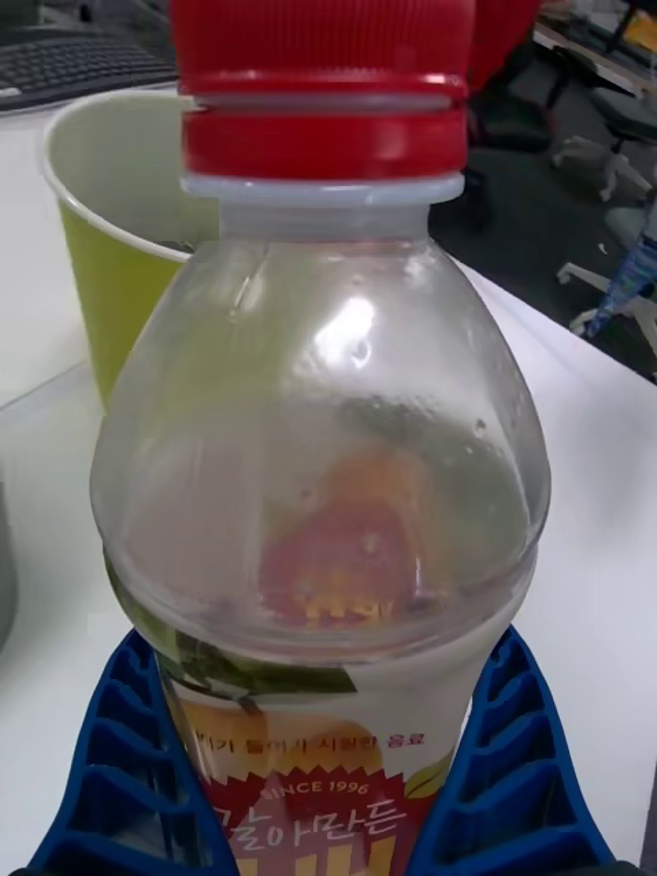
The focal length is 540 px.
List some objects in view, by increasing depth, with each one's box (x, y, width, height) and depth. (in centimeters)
- green paper cup: [44, 90, 175, 314]; 38.5 cm
- black keyboard: [0, 27, 177, 85]; 77.9 cm
- office chair: [463, 34, 90, 197]; 223.3 cm
- office chair: [546, 0, 111, 201]; 313.5 cm

